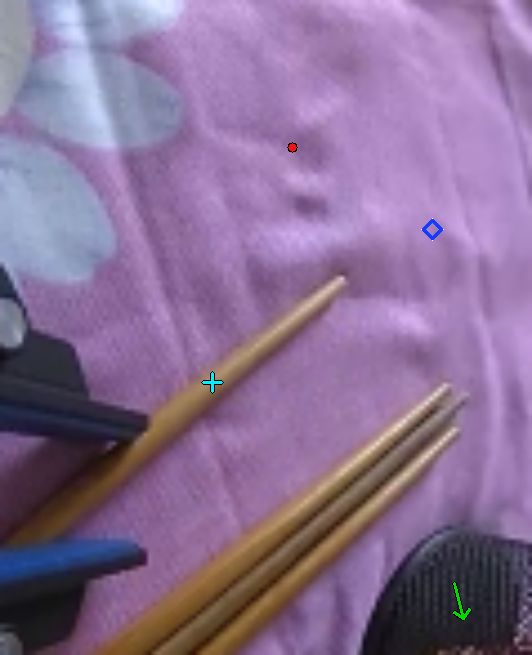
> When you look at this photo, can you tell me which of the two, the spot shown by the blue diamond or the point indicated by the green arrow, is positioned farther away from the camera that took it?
the spot shown by the blue diamond
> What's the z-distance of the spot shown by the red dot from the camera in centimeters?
about 16.0 centimeters
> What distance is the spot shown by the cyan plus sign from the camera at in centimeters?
about 14.1 centimeters
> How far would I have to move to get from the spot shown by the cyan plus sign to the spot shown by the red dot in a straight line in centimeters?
about 6.6 centimeters
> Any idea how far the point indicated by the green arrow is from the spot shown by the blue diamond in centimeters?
about 11.7 centimeters
